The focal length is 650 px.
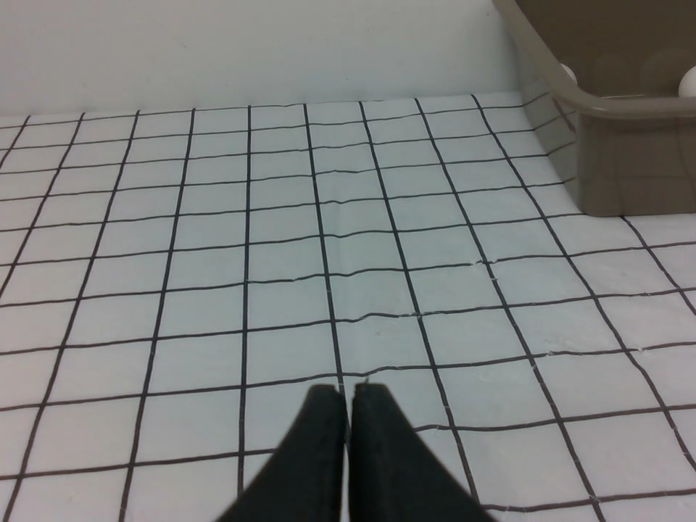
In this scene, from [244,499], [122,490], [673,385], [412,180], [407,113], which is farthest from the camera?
[407,113]

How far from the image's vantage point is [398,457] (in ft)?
0.289

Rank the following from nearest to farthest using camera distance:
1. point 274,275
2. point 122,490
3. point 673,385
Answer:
point 122,490
point 673,385
point 274,275

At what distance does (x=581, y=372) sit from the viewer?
317 mm

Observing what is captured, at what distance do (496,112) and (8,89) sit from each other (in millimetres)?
414

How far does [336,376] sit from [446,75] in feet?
1.118

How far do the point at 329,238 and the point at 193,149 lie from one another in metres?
0.164

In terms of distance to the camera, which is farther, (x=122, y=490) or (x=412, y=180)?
(x=412, y=180)

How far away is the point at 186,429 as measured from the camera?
29.5cm

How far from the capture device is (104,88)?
56.2 cm

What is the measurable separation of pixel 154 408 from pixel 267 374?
2.19 inches

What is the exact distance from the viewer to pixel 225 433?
0.293 metres

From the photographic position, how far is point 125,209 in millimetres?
444

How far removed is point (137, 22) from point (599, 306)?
1.350ft

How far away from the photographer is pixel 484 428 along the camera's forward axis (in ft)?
0.959

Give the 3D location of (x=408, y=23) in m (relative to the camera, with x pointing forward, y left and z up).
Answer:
(0.537, -0.049, 0.193)

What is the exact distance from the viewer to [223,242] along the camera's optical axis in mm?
410

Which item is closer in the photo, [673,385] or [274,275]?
[673,385]

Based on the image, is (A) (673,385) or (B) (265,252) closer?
(A) (673,385)

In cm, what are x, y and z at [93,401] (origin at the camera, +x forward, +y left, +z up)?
(31.0, 12.1, -6.7)

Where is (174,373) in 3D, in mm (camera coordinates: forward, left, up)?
(323, 86, -56)

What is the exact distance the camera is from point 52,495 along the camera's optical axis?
27.1 centimetres

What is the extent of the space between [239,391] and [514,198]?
23.1cm
